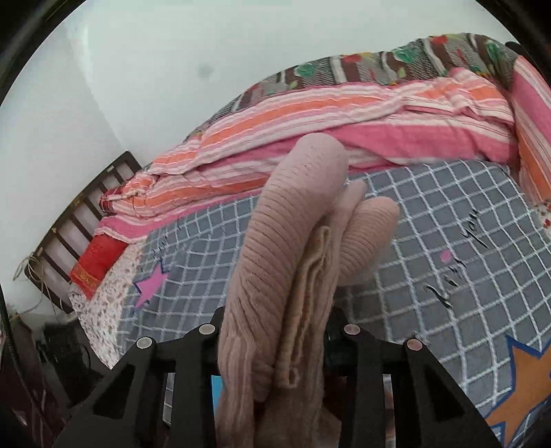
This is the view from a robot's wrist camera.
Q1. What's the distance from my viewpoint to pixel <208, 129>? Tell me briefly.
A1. Depth: 54.9 cm.

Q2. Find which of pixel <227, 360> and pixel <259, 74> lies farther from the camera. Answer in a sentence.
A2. Pixel <259, 74> is farther.

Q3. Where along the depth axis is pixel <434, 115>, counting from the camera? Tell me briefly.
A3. Roughly 28.9 cm from the viewpoint.

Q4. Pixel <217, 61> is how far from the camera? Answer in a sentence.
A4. I'd estimate 53.3 cm.

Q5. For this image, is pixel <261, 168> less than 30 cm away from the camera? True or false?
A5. False

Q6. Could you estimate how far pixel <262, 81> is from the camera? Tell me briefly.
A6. Roughly 50.9 cm.

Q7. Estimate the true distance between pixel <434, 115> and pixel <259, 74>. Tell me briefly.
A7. Just about 52.5 cm.

